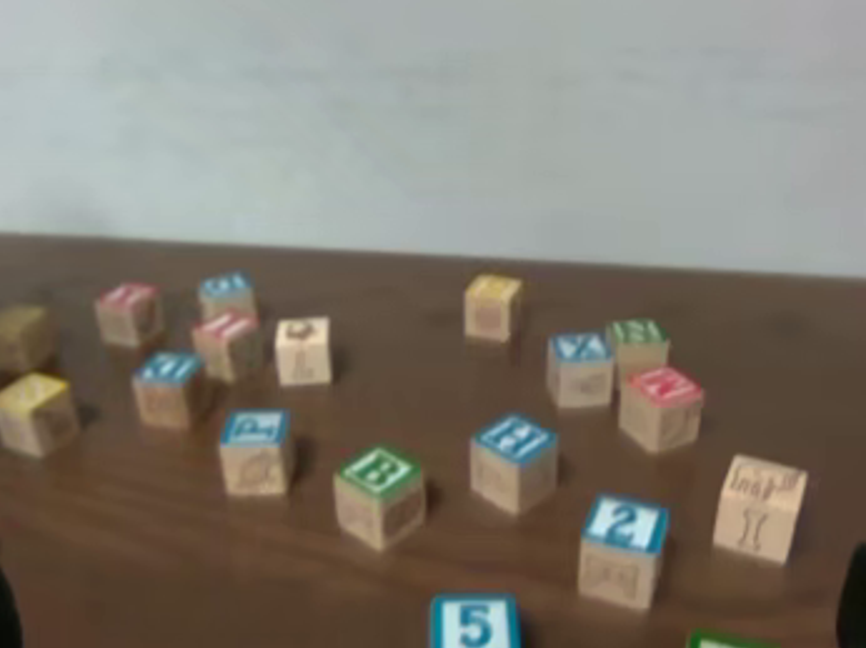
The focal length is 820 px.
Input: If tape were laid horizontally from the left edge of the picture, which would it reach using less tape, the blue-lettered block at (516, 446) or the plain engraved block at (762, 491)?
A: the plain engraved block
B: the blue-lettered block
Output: B
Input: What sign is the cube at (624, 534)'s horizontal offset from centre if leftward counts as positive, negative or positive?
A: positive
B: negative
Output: B
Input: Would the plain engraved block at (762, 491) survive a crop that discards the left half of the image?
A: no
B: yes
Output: B
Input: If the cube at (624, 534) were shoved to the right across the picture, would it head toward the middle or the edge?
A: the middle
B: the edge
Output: B
